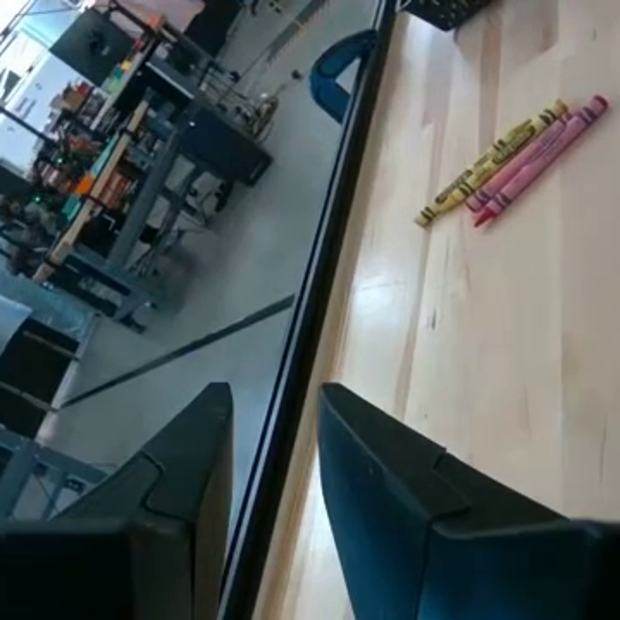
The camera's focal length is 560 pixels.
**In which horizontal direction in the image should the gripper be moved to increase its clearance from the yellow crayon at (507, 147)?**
left

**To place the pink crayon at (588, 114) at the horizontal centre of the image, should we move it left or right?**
left

